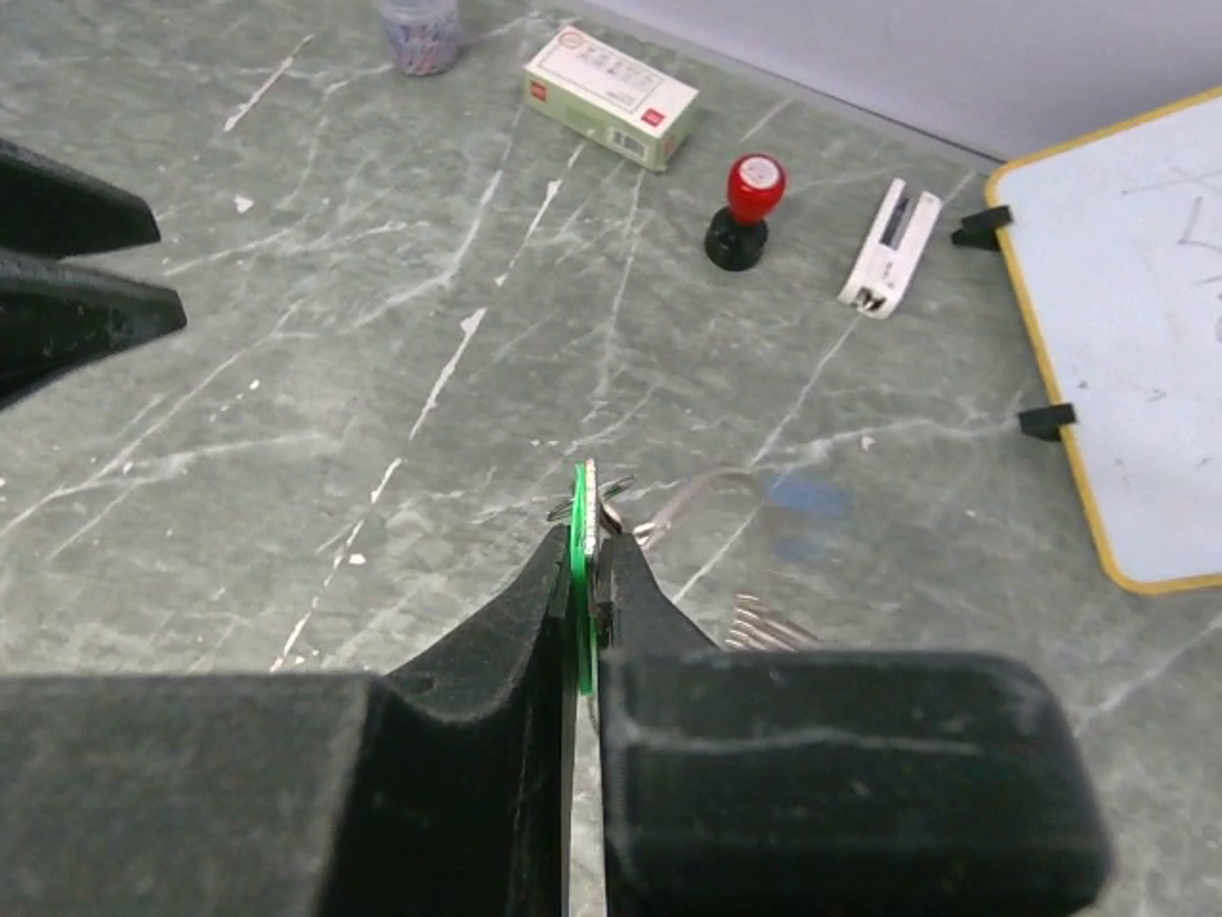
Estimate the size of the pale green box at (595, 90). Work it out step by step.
Real size ≈ 11.7 cm
Edges: (535, 59), (686, 137)
Size in pixels = √((686 - 535)² + (137 - 59)²) = 170 px
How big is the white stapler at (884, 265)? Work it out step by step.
Real size ≈ 9.2 cm
Edges: (863, 314), (915, 197)
Size in pixels = √((915 - 863)² + (314 - 197)²) = 128 px
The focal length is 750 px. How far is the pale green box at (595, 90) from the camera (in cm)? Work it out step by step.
Distance = focal length · real size / size in pixels = 750 · 11.7 / 170 = 51.6 cm
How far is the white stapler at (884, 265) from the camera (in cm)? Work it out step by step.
Distance = focal length · real size / size in pixels = 750 · 9.2 / 128 = 53.9 cm
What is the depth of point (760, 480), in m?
0.460
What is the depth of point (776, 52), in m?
0.589
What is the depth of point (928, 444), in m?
0.479
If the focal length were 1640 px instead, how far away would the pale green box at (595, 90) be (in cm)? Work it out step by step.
Distance = focal length · real size / size in pixels = 1640 · 11.7 / 170 = 112.9 cm
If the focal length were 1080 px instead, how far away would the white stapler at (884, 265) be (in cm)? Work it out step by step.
Distance = focal length · real size / size in pixels = 1080 · 9.2 / 128 = 77.6 cm
